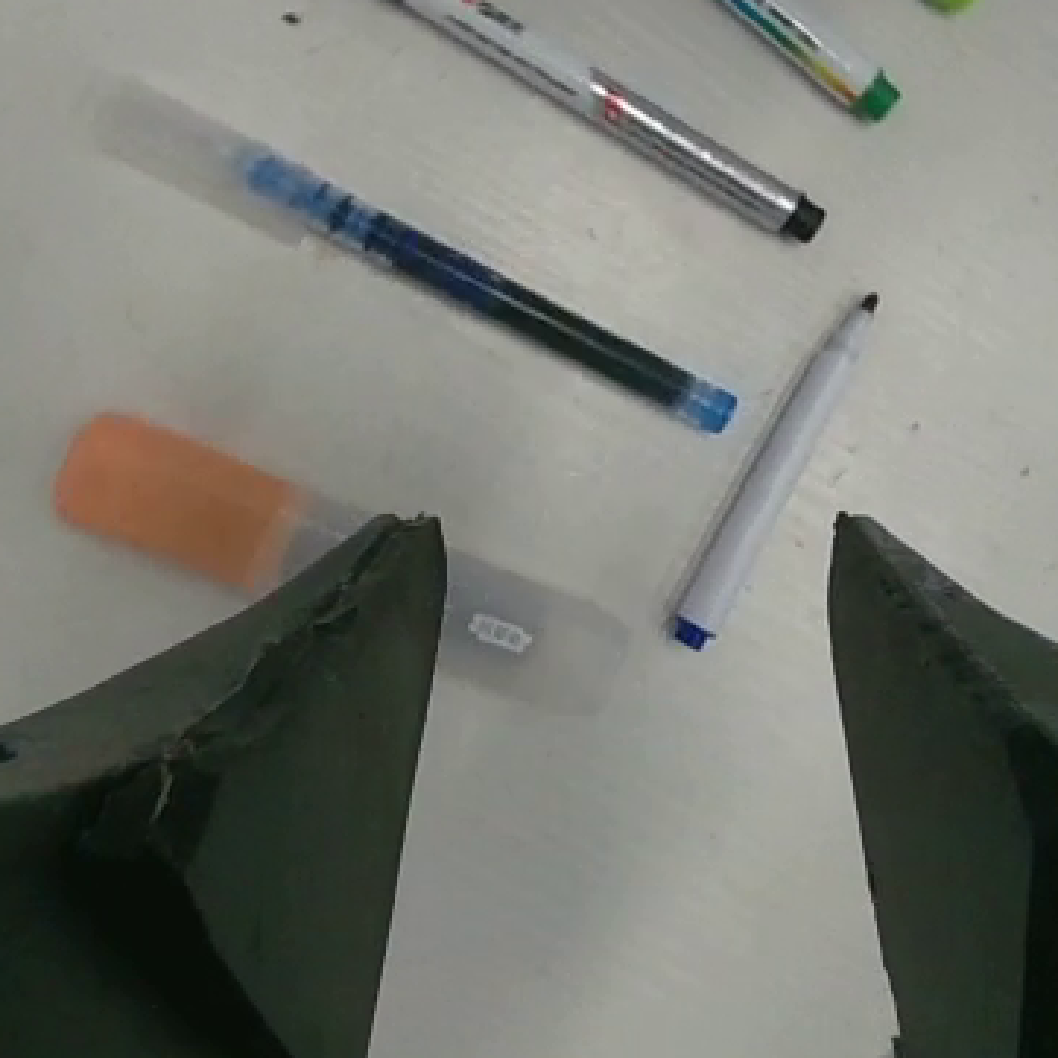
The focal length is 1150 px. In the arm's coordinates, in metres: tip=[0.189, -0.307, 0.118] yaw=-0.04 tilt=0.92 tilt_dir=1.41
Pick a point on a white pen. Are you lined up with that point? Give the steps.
White pen: pixel (740, 533)
Going straight down, the gripper lands at: (561, 506)
Offset right in the picture ≈ 0.039 m
Offset up in the picture ≈ -0.005 m
Picture right, in the arm's axes = (cos(yaw), sin(yaw)) = (cos(-0.04), sin(-0.04)) = (0.999, -0.040)
Picture up, in the arm's axes = (-sin(yaw), cos(yaw)) = (0.040, 0.999)
Move = offset right × picture right + offset up × picture up = 0.039 × (0.999, -0.040) + (-0.005) × (0.040, 0.999) = (0.039, -0.007) m
Goal = tip + move = (0.189, -0.307) + (0.039, -0.007) = (0.228, -0.314) m
Distance to move = √(0.039² + (-0.007)²) = 0.040 m
Lined up (within 0.02 m)? 0.040 ≥ 0.02, so no
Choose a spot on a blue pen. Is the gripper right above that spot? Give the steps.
Blue pen: pixel (156, 132)
Going straight down, the gripper lands at: (561, 506)
Offset right in the picture ≈ -0.084 m
Offset up in the picture ≈ 0.077 m
Picture right, in the arm's axes = (cos(yaw), sin(yaw)) = (cos(-0.04), sin(-0.04)) = (0.999, -0.040)
Picture up, in the arm's axes = (-sin(yaw), cos(yaw)) = (0.040, 0.999)
Move = offset right × picture right + offset up × picture up = -0.084 × (0.999, -0.040) + 0.077 × (0.040, 0.999) = (-0.081, 0.080) m
Goal = tip + move = (0.189, -0.307) + (-0.081, 0.080) = (0.108, -0.227) m
Distance to move = √((-0.081)² + 0.080²) = 0.114 m
Lined up (within 0.02 m)? 0.114 ≥ 0.02, so no
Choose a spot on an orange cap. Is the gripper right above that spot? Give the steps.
Orange cap: pixel (138, 483)
Going straight down, the gripper lands at: (561, 506)
Offset right in the picture ≈ -0.083 m
Offset up in the picture ≈ 0.006 m
Picture right, in the arm's axes = (cos(yaw), sin(yaw)) = (cos(-0.04), sin(-0.04)) = (0.999, -0.040)
Picture up, in the arm's axes = (-sin(yaw), cos(yaw)) = (0.040, 0.999)
Move = offset right × picture right + offset up × picture up = -0.083 × (0.999, -0.040) + 0.006 × (0.040, 0.999) = (-0.083, 0.009) m
Goal = tip + move = (0.189, -0.307) + (-0.083, 0.009) = (0.106, -0.298) m
Distance to move = √((-0.083)² + 0.009²) = 0.083 m
Lined up (within 0.02 m)? 0.083 ≥ 0.02, so no
